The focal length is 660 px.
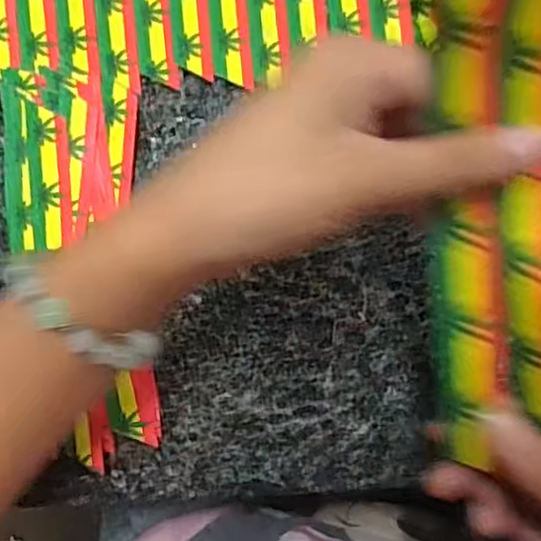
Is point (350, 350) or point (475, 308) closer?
point (475, 308)

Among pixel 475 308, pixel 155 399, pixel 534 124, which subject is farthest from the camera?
pixel 155 399

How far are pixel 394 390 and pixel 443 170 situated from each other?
5.86 inches

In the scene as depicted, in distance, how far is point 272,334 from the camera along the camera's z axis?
32.8 cm

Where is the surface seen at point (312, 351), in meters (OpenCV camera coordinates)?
(0.020, 0.041, 0.327)

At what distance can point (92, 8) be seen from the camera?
0.344 m

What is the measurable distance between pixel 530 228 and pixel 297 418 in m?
0.151

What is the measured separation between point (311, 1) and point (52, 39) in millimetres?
134

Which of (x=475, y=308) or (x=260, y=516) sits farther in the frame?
(x=260, y=516)

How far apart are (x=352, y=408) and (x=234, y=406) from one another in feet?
0.190

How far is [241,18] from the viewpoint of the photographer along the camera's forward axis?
0.346 meters

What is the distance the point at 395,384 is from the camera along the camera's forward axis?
1.073 feet

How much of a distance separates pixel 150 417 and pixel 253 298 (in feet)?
0.252

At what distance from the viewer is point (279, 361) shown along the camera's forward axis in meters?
0.327

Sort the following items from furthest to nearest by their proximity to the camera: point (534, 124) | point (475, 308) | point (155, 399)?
point (155, 399), point (475, 308), point (534, 124)

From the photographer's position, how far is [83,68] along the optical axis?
337 millimetres

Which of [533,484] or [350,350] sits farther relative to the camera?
[350,350]

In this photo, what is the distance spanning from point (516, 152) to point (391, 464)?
173 mm

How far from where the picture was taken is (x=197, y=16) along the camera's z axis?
0.346m

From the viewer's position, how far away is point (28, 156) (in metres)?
0.320

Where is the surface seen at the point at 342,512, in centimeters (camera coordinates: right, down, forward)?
(4.2, 14.6, 39.4)

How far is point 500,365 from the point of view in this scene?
0.784 feet

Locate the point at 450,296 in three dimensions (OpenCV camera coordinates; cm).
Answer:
(6.2, 1.0, 23.7)
